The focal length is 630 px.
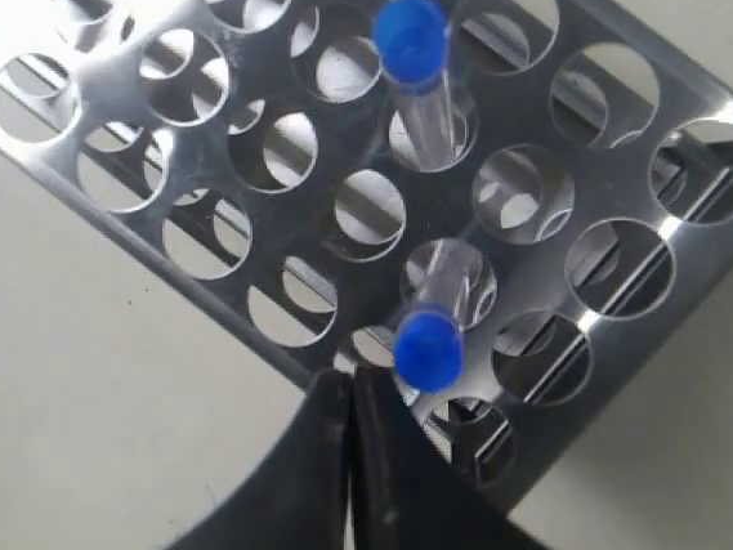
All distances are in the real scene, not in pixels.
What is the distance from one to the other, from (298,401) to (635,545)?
13.1 cm

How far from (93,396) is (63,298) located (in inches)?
1.57

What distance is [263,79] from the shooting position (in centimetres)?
14.5

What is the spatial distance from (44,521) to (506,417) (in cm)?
20.7

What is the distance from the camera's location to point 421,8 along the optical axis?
102mm

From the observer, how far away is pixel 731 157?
0.455ft

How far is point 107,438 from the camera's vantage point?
25.3 cm

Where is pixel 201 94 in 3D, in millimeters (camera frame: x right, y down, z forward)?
(-40, -44, 153)

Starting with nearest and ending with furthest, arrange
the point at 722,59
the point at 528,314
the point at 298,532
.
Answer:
1. the point at 298,532
2. the point at 528,314
3. the point at 722,59

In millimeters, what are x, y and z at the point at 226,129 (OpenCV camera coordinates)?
(-33, -34, 148)

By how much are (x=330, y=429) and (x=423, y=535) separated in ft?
0.089

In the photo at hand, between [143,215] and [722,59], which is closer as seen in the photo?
[143,215]

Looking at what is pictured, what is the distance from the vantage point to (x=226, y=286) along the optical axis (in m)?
0.151

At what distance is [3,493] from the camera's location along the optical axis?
261 mm

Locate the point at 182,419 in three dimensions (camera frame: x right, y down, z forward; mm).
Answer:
(-71, 56, 248)

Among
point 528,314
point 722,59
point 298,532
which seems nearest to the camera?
point 298,532

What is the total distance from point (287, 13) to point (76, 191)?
6.5 cm

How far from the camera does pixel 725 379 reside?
224mm

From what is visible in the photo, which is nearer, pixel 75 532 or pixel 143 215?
pixel 143 215

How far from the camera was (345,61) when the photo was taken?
0.149 m

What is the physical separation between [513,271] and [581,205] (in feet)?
0.067

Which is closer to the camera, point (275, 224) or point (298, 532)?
point (298, 532)

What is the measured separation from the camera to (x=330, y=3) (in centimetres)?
14.1
